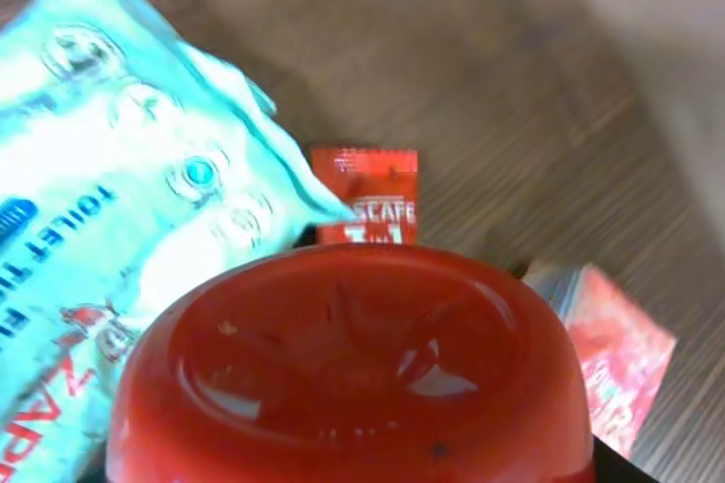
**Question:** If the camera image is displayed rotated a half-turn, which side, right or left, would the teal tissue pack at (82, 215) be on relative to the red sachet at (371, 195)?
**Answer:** right

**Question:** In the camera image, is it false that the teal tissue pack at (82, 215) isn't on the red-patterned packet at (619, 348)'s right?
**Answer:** no

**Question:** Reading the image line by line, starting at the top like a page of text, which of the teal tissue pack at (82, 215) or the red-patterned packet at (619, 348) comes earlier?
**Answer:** the teal tissue pack

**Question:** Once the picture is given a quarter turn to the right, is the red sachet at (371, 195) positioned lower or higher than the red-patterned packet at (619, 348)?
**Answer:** higher

